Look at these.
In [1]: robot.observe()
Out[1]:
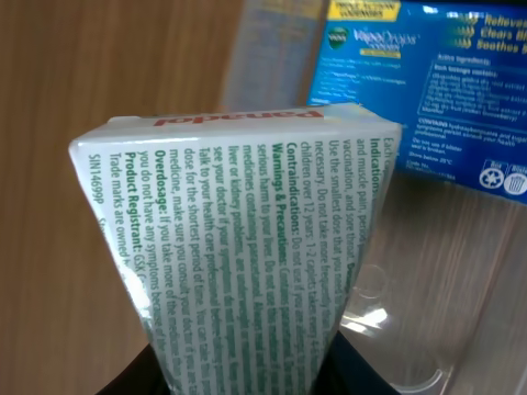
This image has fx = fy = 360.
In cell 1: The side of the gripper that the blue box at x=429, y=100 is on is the right.
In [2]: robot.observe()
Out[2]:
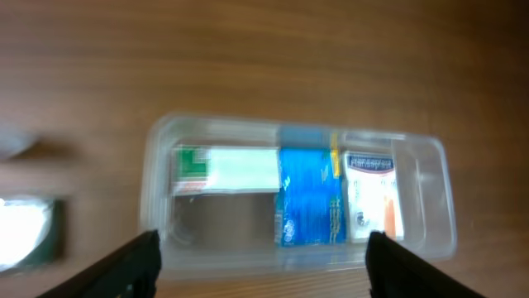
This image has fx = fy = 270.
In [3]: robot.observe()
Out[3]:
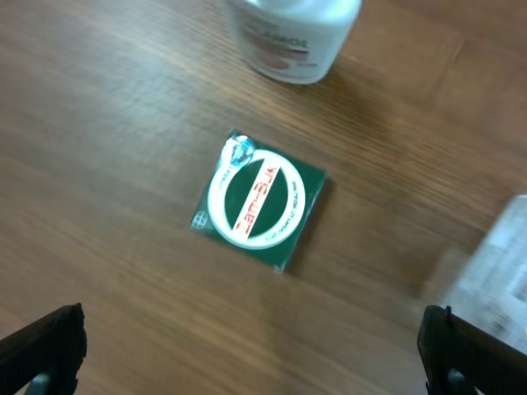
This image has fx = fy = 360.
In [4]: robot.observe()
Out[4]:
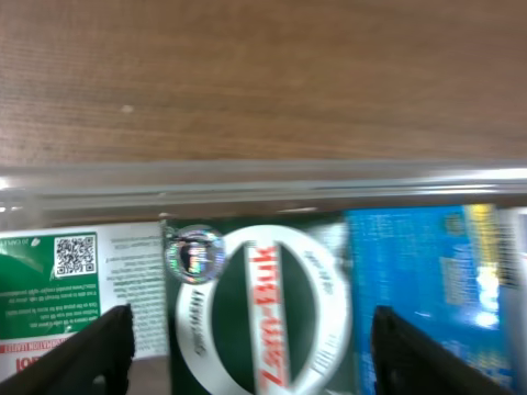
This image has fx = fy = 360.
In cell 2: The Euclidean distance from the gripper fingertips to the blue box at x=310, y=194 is 8.9 in.
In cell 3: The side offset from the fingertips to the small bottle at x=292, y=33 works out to 0.7 in to the right.
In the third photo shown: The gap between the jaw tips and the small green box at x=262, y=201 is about 4.6 in.
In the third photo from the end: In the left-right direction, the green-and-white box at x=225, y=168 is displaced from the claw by 1.7 in to the left.
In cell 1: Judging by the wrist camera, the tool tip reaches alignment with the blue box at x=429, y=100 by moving up.
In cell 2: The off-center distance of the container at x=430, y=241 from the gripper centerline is 9.7 in to the right.
